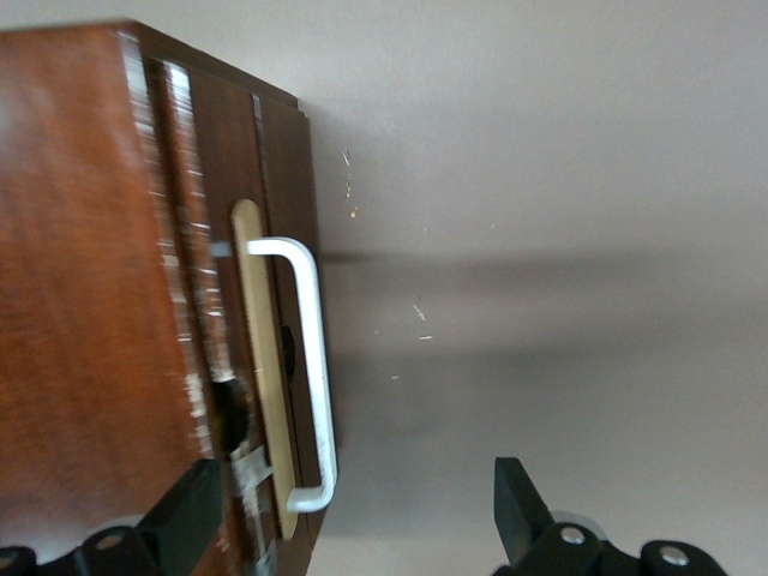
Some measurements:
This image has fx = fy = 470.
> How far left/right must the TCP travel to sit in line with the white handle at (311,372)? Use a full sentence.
The lateral shift required before the jaws line up with the white handle at (311,372) is 3.1 cm left.
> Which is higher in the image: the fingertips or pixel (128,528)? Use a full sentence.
The fingertips are higher in the image.
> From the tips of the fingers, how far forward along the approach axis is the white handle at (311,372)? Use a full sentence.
The remaining forward travel before the fingers are even with the white handle at (311,372) is 8.9 cm.
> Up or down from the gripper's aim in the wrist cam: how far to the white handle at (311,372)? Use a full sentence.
To line the gripper up with the white handle at (311,372) in its own frame, it must move 1.2 cm up.
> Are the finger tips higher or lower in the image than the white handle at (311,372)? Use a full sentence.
In the image, the finger tips appear lower than the white handle at (311,372).
